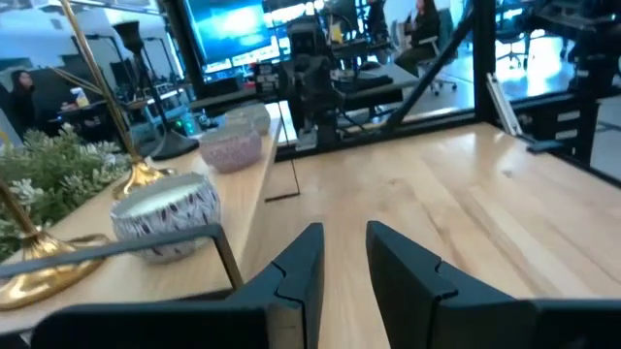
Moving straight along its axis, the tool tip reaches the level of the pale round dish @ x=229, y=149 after 19.5 cm.
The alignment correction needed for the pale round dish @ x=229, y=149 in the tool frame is 9.1 cm left and 2.2 cm down.
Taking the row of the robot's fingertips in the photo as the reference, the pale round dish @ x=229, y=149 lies above it.
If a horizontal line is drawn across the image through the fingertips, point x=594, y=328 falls below it.
